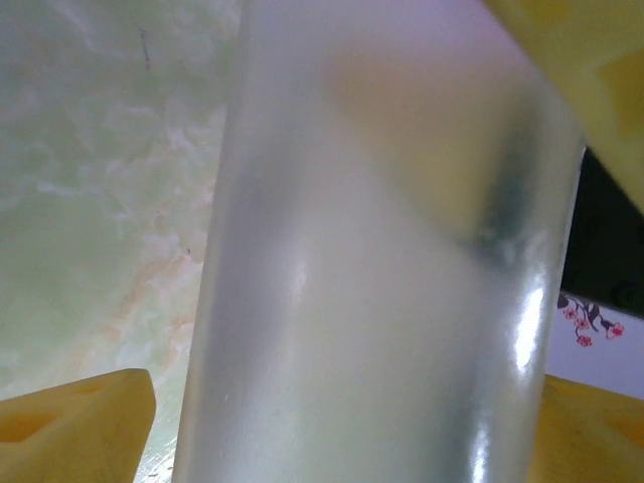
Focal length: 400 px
Q: Say how far the point at (62, 45) is from the point at (5, 208). Report lengths in centimeters.
A: 9.4
Q: Say how far the point at (89, 347) is from the point at (174, 111). Report lengths in centimeters.
A: 14.7
Q: Say how far the point at (31, 64) is from the point at (125, 157). Report lengths in centimeters.
A: 5.9
Q: Which has the lower depth value, the point at (5, 208) or the point at (90, 74)?
A: point at (5, 208)
Q: If I'm looking through this camera, how far away is the point at (125, 157)? Report lengths in centimeters.
A: 21.9
Q: camera to the point at (62, 45) distance pls
Report lengths in centimeters.
A: 20.7
Q: What distance separates the point at (89, 347) from the camera? Report lengths in centimeters.
A: 18.8
Q: Find the depth of the point at (174, 111). Report lengths in centimeters.
A: 24.8
